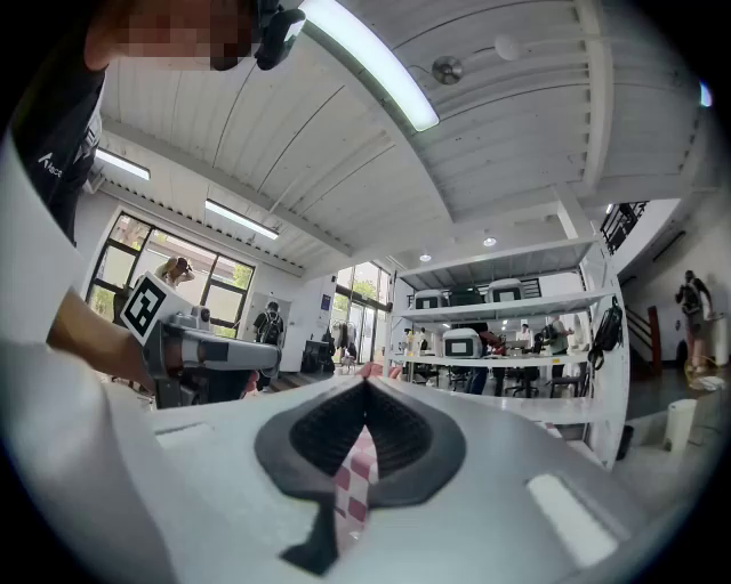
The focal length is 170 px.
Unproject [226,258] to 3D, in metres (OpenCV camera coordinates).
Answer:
(-3.468, -0.873, 3.621)

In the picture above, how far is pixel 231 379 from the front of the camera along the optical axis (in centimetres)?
16.0

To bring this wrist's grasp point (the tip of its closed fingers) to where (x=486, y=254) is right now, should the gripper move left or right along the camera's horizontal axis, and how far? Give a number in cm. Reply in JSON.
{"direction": "right", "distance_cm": 106.5}

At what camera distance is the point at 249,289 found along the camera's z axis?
388.0 cm

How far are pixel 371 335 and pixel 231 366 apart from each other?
6.286 metres

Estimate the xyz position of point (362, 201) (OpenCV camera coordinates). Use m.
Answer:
(-0.036, -1.287, 2.255)

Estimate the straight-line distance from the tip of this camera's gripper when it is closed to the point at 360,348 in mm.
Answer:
6138

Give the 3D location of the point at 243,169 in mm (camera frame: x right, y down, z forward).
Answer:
(-1612, -1648, 1726)

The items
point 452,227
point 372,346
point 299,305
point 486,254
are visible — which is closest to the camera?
point 486,254

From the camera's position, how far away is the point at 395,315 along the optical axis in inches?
69.05

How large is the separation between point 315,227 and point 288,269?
6.731 ft

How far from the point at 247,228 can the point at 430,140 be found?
356.9 centimetres

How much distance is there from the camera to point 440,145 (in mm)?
1346

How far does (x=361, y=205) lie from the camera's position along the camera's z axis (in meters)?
2.348

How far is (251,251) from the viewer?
148.00 inches

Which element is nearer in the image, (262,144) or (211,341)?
(211,341)

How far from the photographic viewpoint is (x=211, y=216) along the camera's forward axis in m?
2.646

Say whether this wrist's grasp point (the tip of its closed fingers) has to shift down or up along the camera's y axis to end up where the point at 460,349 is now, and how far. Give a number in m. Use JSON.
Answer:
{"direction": "down", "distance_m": 0.422}

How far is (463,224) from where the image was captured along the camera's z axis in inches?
80.64

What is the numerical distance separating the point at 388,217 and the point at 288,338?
3.604m

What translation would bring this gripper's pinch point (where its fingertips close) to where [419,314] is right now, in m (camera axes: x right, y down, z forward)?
(0.521, 0.147, 1.479)

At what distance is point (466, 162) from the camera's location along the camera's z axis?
1.451 meters

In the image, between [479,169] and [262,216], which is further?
[262,216]

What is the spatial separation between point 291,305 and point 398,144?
4339 mm

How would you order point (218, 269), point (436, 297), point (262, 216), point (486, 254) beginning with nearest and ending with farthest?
point (486, 254), point (436, 297), point (262, 216), point (218, 269)

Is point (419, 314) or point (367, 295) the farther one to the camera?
point (367, 295)

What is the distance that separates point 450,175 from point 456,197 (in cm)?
38.0
